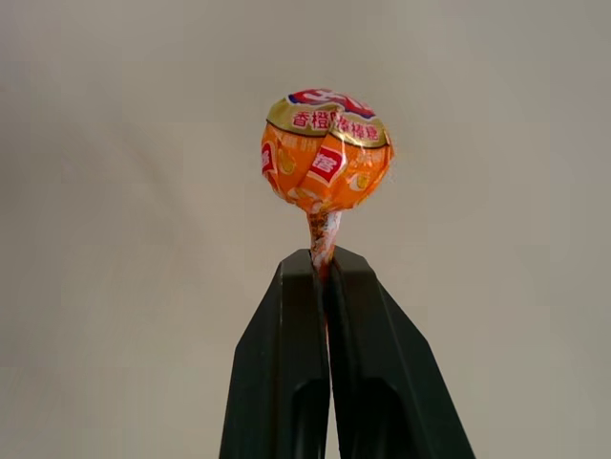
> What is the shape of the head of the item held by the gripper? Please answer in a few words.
Roughly spherical
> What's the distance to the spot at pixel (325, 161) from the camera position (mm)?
Its depth is about 83 mm.
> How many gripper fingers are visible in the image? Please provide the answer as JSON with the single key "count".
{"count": 2}
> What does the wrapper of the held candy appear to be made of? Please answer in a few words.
Thin printed plastic film
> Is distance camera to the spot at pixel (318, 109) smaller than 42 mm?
no
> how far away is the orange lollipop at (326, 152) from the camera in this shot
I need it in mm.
The depth is 83 mm.
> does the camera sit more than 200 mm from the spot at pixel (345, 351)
no
